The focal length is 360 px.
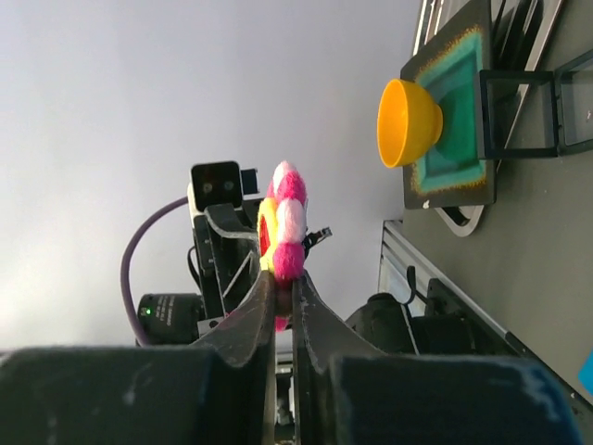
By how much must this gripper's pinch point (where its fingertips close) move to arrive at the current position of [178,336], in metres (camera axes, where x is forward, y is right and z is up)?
(0.151, -0.094, -0.072)

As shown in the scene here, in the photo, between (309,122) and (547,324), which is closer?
(547,324)

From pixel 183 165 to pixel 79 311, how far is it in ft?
1.207

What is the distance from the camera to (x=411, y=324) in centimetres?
40.2

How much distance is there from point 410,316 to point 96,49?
0.593 m

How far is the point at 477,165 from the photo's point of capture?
1.240 feet

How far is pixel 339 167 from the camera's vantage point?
2.183ft

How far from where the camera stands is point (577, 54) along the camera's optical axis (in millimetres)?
277

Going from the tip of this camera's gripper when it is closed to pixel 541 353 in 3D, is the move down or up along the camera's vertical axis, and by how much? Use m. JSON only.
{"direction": "down", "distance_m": 0.096}

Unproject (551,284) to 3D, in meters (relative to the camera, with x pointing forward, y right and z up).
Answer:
(0.310, 0.221, -0.051)

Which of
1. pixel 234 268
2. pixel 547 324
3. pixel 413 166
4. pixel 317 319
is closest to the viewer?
pixel 317 319

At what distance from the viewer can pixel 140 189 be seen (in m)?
0.639

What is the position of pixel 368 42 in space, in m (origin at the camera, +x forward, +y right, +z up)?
(0.594, 0.118, 0.302)

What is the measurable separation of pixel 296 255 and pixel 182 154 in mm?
554

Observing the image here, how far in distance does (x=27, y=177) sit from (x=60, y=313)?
0.274m

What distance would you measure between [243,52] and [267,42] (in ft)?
0.137

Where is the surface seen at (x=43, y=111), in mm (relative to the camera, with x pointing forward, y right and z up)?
(576, -407, 183)

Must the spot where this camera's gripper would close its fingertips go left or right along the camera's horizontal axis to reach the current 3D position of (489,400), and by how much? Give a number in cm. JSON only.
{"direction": "right", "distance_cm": 2.1}

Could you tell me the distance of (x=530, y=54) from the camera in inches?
12.26

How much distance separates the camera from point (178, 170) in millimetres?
635

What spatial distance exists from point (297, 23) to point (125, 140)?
13.46 inches

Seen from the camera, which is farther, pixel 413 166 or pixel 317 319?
pixel 413 166

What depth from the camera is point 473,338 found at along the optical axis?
15.82 inches

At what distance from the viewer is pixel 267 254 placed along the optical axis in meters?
0.137

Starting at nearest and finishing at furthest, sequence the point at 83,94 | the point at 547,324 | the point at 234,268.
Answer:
the point at 234,268
the point at 547,324
the point at 83,94

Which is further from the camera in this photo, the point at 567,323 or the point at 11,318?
the point at 11,318

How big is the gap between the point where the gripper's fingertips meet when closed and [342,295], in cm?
63.6
